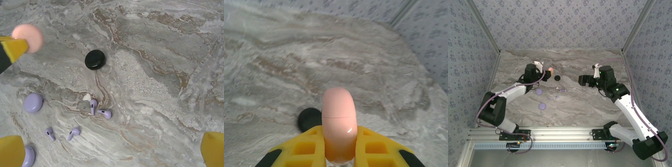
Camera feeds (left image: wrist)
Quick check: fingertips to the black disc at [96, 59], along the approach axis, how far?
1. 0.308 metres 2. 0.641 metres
1
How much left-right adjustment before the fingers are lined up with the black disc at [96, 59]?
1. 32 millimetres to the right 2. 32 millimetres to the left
2
